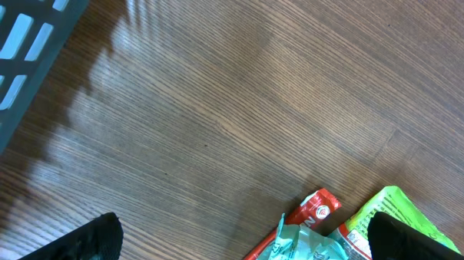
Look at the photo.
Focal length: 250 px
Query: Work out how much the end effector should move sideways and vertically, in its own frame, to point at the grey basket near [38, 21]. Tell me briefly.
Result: Move 0.119 meters to the left and 0.070 meters up.
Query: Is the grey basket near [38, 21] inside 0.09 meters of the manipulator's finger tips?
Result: no
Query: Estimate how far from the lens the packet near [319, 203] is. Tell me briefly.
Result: It's roughly 0.249 meters from the lens.
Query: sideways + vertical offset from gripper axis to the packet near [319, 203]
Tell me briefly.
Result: Go 0.074 meters to the right and 0.096 meters down.
